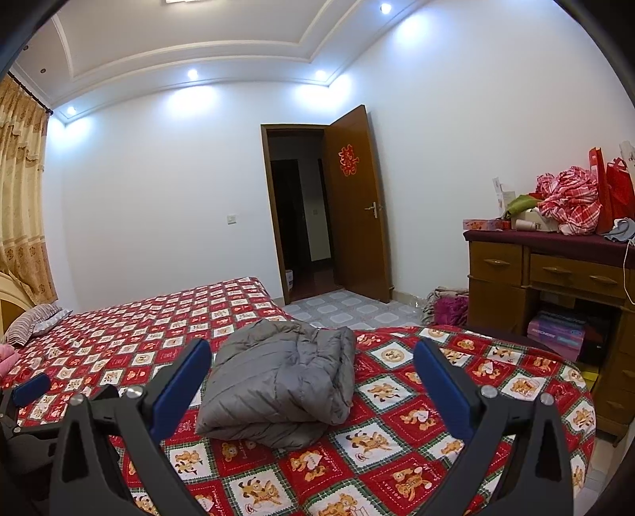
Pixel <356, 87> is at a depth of 2.04 meters.
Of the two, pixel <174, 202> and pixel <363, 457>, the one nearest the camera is pixel <363, 457>.
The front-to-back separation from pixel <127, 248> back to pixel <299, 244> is 2.14 meters.
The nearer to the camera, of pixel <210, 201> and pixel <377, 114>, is pixel <377, 114>.
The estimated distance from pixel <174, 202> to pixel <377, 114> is 2.15 meters.
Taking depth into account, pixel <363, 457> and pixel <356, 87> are 2.89 meters apart.
